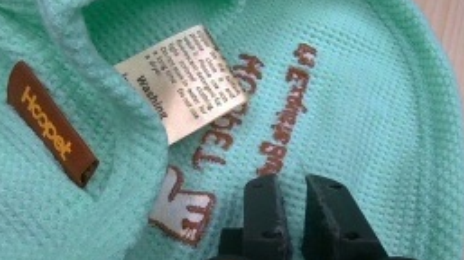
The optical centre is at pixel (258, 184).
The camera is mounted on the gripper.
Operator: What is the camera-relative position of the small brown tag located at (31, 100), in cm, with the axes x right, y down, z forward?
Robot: (-5.2, -1.9, 8.9)
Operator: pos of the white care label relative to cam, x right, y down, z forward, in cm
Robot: (-2.0, -2.7, 9.6)
